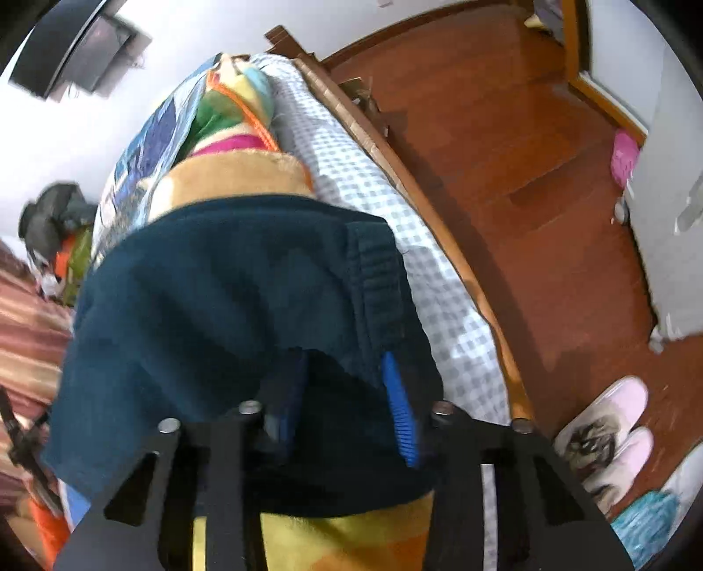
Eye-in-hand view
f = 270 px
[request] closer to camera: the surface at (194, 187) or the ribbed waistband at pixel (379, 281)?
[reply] The ribbed waistband at pixel (379, 281), it seems.
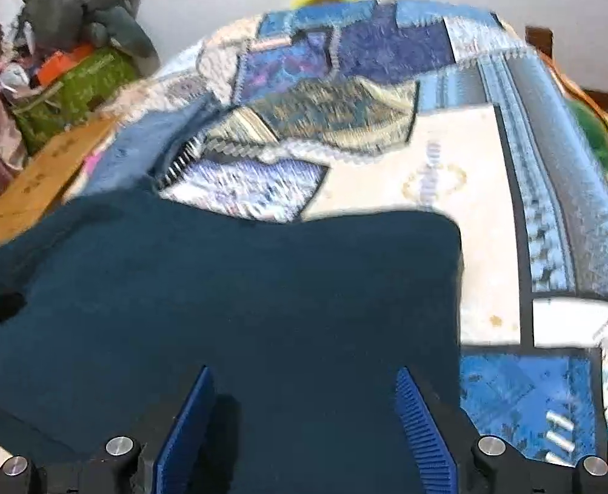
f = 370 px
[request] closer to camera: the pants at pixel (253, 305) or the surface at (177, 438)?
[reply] The surface at (177, 438), it seems.
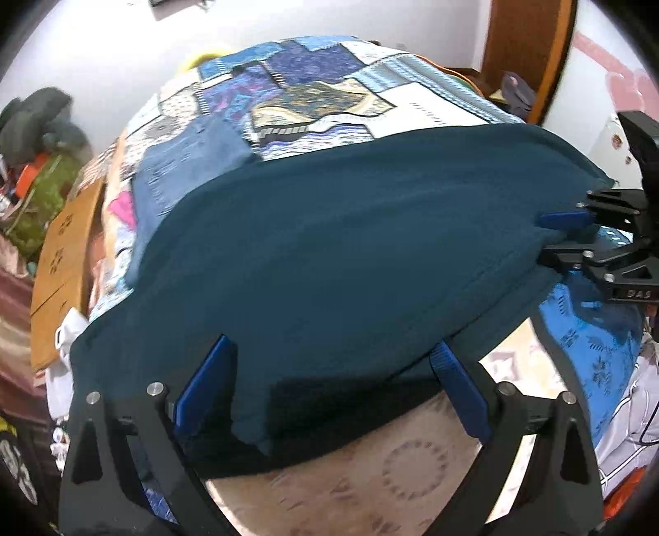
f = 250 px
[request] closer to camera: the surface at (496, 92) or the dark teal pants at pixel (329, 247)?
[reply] The dark teal pants at pixel (329, 247), it seems.
